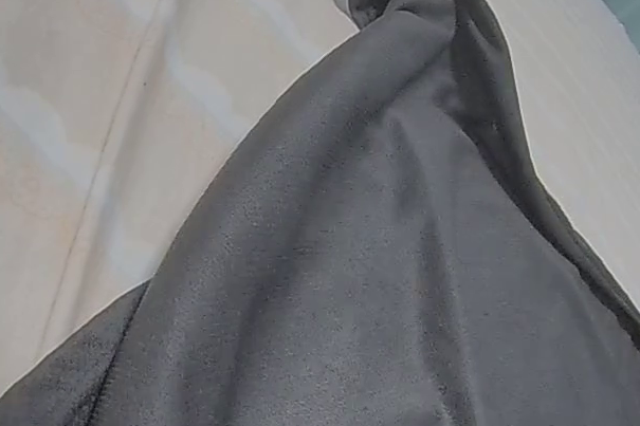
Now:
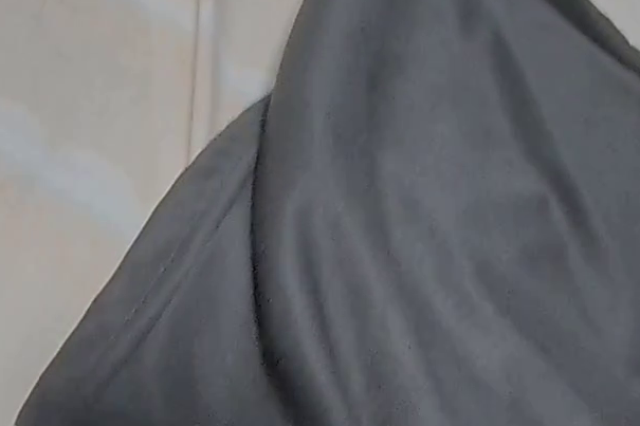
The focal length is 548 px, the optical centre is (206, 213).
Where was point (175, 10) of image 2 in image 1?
[74, 163]
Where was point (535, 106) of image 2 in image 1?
[454, 310]
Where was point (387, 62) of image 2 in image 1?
[297, 257]
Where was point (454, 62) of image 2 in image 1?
[375, 256]
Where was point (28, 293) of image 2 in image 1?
out of view
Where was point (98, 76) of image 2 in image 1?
out of view
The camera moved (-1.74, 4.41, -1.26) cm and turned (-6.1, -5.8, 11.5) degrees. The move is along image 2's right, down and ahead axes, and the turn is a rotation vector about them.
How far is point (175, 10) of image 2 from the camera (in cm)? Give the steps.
Same point in image 1: (74, 163)
Lens distortion: too large to triangulate
Depth by eye ≈ 18.5 cm
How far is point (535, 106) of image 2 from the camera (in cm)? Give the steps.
Same point in image 1: (454, 310)
Lens distortion: too large to triangulate
Depth by eye ≈ 22.7 cm
